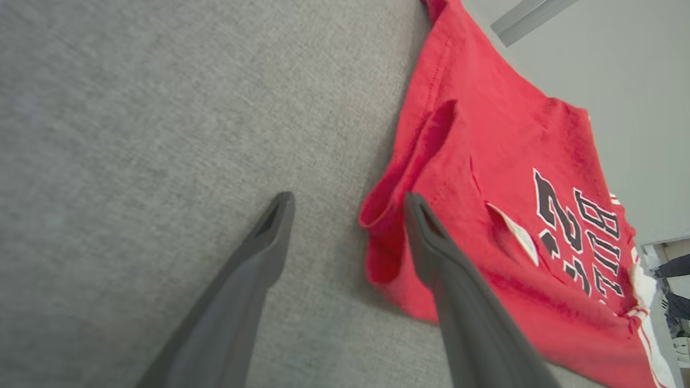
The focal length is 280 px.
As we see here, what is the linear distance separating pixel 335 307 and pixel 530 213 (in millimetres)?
163

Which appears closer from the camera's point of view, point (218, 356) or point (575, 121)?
point (218, 356)

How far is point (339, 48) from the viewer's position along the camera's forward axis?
0.133 m

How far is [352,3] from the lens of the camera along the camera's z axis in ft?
0.490

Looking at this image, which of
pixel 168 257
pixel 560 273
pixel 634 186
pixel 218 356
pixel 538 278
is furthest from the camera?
pixel 634 186

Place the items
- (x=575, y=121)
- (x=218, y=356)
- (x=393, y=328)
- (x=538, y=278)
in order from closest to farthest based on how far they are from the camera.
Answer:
1. (x=218, y=356)
2. (x=393, y=328)
3. (x=538, y=278)
4. (x=575, y=121)

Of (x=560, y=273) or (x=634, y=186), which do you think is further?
(x=634, y=186)

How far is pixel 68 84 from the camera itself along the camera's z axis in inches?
2.82

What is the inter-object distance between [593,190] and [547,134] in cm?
9.0

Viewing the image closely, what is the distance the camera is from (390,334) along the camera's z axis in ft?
0.386

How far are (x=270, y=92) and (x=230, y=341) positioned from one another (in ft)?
0.278

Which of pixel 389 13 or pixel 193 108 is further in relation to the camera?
pixel 389 13

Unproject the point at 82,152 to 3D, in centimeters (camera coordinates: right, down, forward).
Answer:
(-7.1, -1.1, 7.2)

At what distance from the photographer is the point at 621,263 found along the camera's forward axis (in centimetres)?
28.5

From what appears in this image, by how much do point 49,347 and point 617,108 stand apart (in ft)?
3.369

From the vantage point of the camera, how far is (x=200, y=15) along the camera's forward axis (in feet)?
0.318

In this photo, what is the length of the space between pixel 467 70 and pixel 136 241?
20.0 centimetres

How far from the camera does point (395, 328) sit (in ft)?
0.391

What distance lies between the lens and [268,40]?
111 millimetres

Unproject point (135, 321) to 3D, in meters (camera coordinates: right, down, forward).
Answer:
(-0.057, 0.035, 0.074)

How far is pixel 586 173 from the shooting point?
27.4cm

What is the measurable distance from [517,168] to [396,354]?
0.532ft

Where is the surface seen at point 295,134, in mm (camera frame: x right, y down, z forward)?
(-19, -23, 108)
